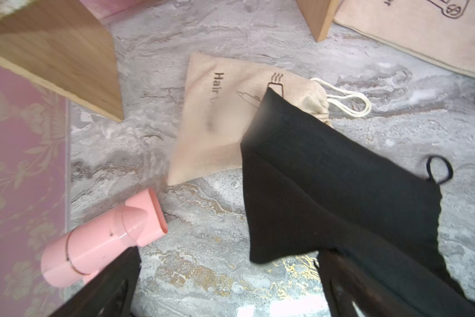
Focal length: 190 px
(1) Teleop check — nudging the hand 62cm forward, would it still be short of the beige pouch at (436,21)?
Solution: No.
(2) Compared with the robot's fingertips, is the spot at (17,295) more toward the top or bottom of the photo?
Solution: The spot at (17,295) is closer to the bottom edge than the robot's fingertips.
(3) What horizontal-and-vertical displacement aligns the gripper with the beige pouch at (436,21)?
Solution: 31.5cm to the right and 12.0cm up to line up with the beige pouch at (436,21).
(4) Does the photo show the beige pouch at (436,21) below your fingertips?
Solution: No.
